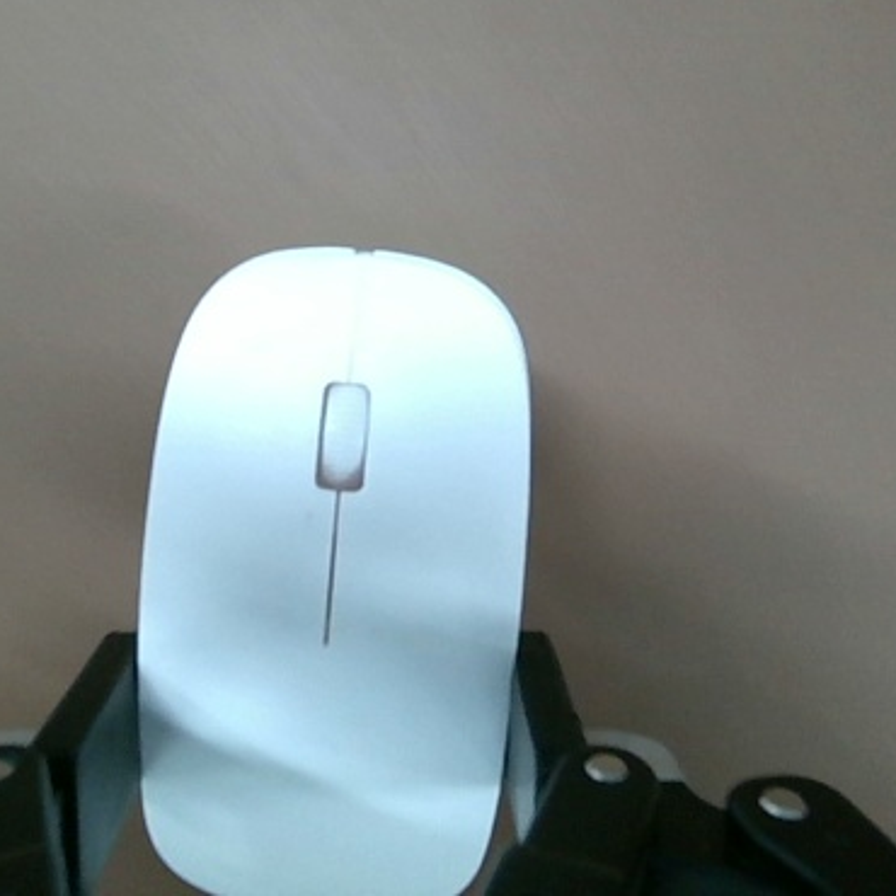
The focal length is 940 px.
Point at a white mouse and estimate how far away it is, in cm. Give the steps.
Position in the image: (335, 531)
Edges: (142, 560), (522, 590)
Span in the image = √((522 − 142)² + (590 − 560)²) = 381 px
Actual span ≈ 5.8 cm
Depth = focal length × actual span ÷ span in the image = 940 × 5.8 ÷ 381 = 14.3 cm
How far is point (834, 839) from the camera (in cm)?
9.8
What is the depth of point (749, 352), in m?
0.221
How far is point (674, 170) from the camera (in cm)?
21.9
